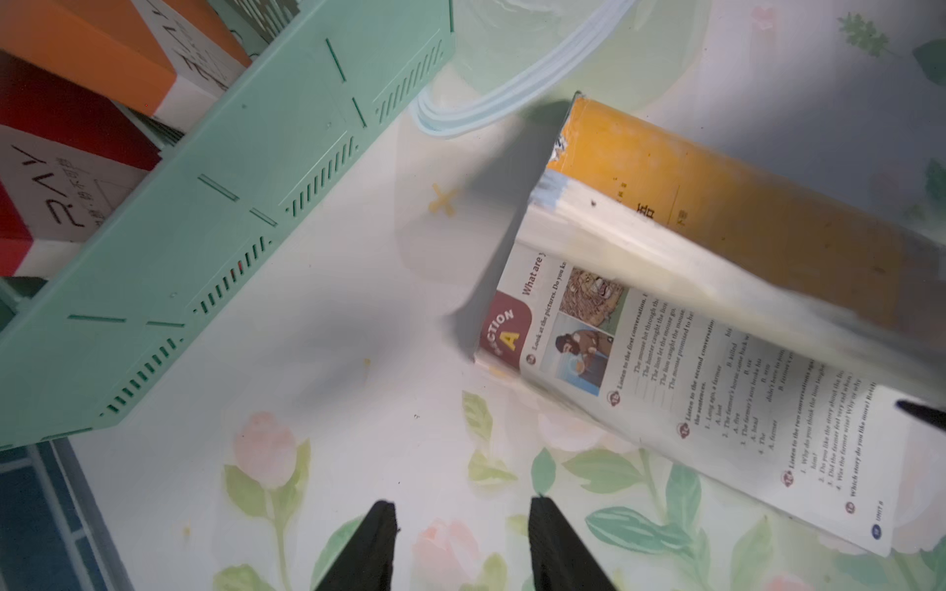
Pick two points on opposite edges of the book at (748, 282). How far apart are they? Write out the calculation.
Actual size ≈ 16.8 cm
Edges: (673, 459), (791, 184)
Apparent size = √((791 - 673)² + (459 - 184)²) = 299 px
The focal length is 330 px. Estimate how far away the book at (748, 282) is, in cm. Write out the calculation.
Depth = focal length × actual size / apparent size = 330 × 16.8 / 299 = 18.5 cm
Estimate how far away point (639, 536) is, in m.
0.208
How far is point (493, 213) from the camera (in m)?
0.221
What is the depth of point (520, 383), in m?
0.213
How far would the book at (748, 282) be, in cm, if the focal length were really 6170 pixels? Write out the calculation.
Depth = focal length × actual size / apparent size = 6170 × 16.8 / 299 = 346.7 cm
